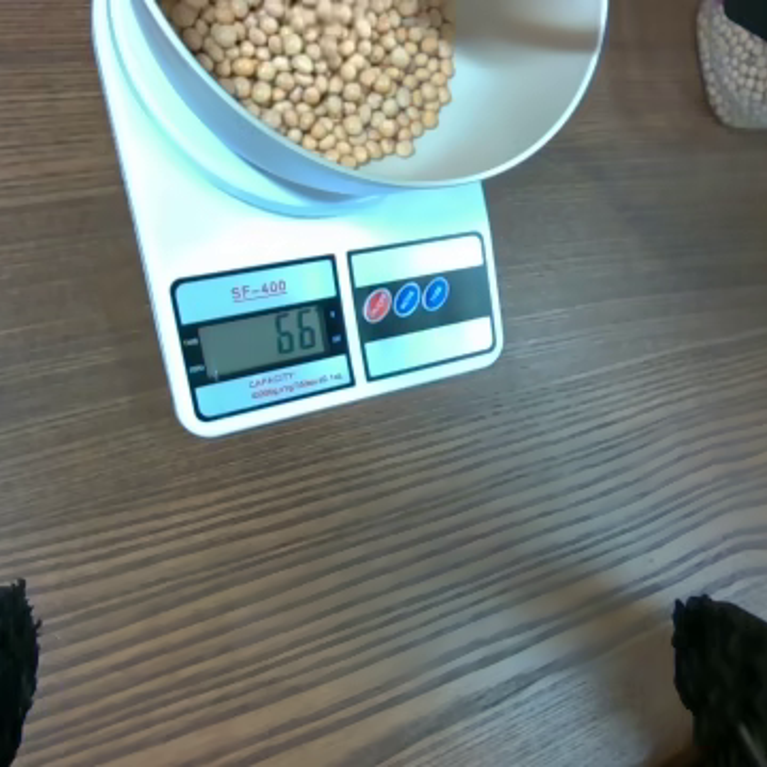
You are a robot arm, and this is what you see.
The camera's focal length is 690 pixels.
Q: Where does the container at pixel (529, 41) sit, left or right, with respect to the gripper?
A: Right
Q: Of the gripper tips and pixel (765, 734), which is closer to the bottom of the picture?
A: Pixel (765, 734)
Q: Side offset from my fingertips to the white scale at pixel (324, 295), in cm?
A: Left by 2.0 centimeters
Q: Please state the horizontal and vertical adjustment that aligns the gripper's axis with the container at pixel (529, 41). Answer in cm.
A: Right by 5.9 centimeters, up by 7.4 centimeters
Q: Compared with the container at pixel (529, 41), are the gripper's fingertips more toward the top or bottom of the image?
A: Bottom
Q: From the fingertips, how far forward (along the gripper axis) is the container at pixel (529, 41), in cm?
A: Roughly 22.1 centimeters
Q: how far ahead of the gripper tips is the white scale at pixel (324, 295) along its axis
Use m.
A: Roughly 0.199 meters
